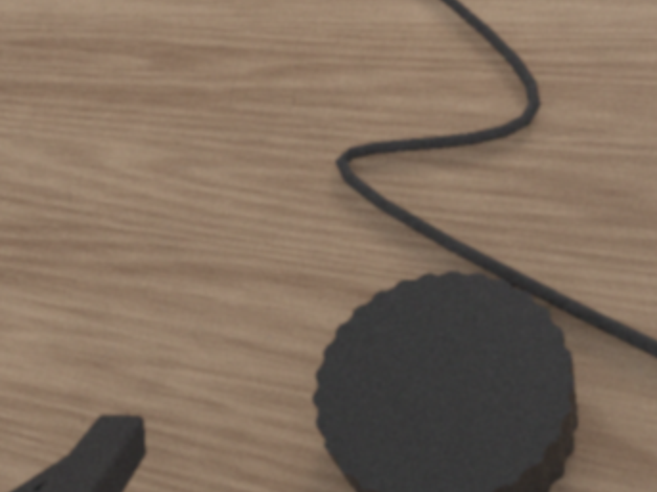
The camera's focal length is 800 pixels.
> Quick one: depth of the cap at (449, 402)?
15.3 centimeters
> What's the range from the camera to point (181, 242)?
22.7 centimeters
> Where along the depth axis is point (631, 100), counting from the camera?
21.2 centimeters
> Say which is more distant from the camera: point (646, 144) or point (546, 418).
point (646, 144)
> What is the depth value of point (246, 148)?
24.4 centimeters
